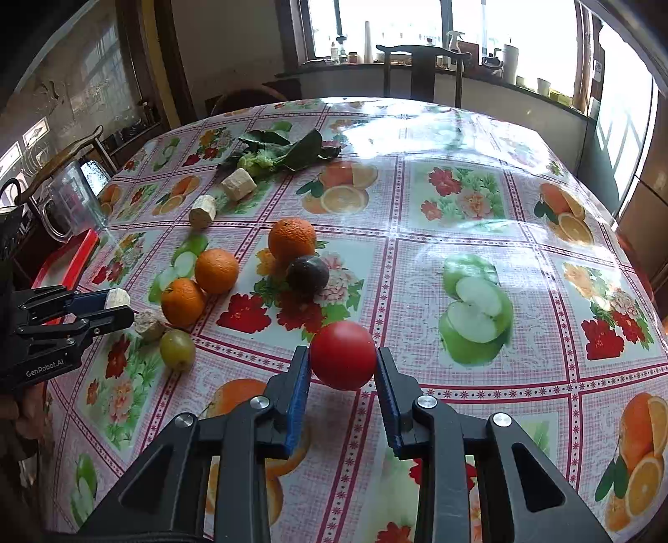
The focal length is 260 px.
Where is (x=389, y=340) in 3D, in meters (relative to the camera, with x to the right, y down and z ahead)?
(0.029, 0.032, 0.149)

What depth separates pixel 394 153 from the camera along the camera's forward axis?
26.6 cm

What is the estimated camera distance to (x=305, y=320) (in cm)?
16.4

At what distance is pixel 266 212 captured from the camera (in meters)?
0.243

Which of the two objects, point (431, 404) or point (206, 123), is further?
point (206, 123)

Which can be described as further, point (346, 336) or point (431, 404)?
point (346, 336)

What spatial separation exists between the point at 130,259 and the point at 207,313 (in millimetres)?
169

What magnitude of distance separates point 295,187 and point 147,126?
1.614 meters

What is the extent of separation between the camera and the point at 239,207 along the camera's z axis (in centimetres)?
25.6

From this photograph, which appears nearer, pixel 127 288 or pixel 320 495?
pixel 320 495

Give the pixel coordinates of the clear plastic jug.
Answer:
(70, 205)

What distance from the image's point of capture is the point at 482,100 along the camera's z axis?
0.933m

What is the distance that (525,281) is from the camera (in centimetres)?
14.9

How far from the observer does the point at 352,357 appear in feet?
0.344

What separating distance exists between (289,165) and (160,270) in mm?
187

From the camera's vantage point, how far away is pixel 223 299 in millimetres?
180

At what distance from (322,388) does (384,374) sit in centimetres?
5.1

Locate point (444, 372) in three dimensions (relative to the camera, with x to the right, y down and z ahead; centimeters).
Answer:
(5.7, 4.7, 12.9)

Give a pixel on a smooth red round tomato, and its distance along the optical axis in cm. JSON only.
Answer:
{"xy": [342, 361], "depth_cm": 10.4}
